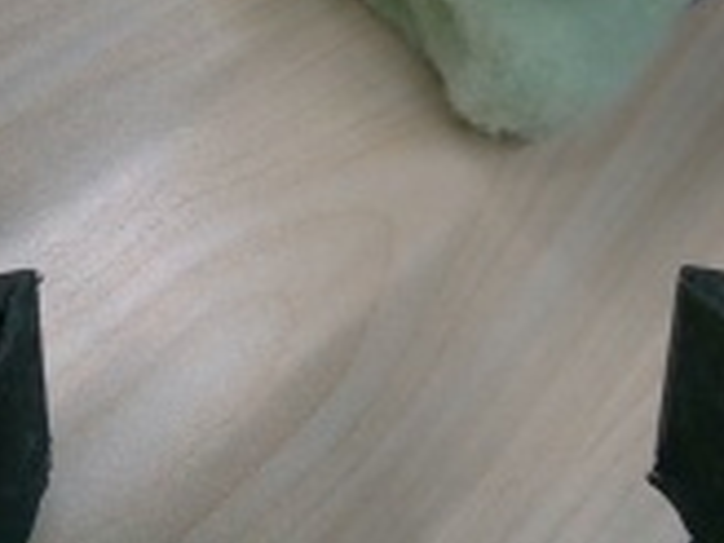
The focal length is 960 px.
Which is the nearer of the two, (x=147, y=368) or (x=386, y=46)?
(x=147, y=368)

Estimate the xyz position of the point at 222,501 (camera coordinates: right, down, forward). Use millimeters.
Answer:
(-17, 28, 114)

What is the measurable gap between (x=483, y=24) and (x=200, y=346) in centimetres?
6.0

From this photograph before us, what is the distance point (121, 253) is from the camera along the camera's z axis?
12.4cm

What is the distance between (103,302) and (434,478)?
0.159 ft

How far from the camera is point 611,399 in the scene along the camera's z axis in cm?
14.2

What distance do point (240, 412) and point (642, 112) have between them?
0.315 ft

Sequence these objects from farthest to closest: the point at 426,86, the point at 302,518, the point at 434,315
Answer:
the point at 426,86 → the point at 434,315 → the point at 302,518

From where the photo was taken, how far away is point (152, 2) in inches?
5.75

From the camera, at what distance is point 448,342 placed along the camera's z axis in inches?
5.38

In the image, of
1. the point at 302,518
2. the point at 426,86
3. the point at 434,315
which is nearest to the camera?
the point at 302,518

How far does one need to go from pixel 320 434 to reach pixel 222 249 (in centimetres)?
2.8

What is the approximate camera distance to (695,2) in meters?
0.194

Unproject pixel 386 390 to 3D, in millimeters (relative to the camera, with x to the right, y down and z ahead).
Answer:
(3, 16, 129)

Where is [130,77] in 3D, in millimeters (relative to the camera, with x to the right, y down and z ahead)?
(-34, -29, 138)

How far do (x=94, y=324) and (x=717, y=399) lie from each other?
7.3 cm

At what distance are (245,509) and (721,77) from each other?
128 mm

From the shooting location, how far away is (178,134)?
5.36 inches

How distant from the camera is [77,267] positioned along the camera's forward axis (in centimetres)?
12.1

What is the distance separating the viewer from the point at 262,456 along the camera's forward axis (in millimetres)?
119

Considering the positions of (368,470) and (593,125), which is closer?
(368,470)

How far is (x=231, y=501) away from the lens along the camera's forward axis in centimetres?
11.5
